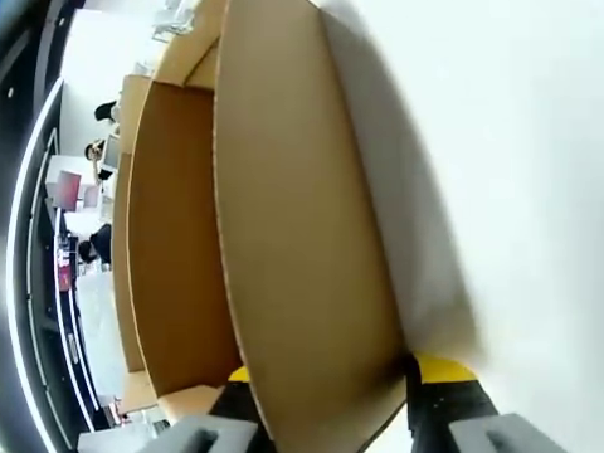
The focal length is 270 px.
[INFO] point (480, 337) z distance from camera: 89 mm
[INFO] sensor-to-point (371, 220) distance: 128 mm
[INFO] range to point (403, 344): 115 mm
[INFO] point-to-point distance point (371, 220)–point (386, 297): 39 mm
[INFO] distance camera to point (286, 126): 103 mm
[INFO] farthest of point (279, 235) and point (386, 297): Point (386, 297)
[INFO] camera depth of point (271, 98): 101 mm
